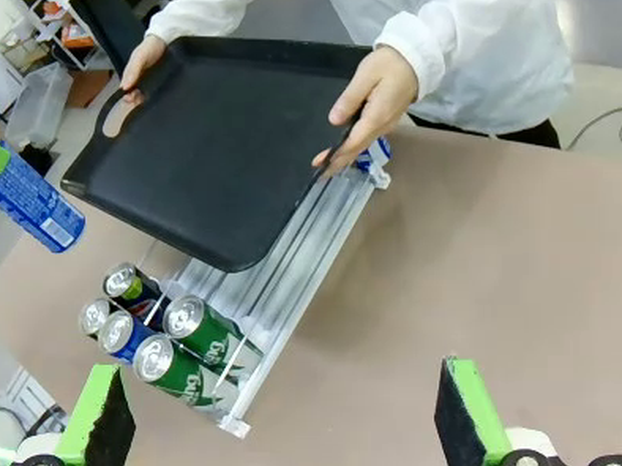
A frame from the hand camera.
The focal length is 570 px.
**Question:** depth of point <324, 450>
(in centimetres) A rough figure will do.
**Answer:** 59 cm

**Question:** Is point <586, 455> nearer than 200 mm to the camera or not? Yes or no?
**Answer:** no

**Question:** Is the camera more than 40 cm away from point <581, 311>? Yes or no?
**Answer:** yes

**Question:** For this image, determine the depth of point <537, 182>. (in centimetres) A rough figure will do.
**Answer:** 65 cm

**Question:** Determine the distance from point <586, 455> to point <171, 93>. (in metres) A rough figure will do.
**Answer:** 0.67 m

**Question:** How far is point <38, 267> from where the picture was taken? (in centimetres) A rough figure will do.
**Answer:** 100 cm

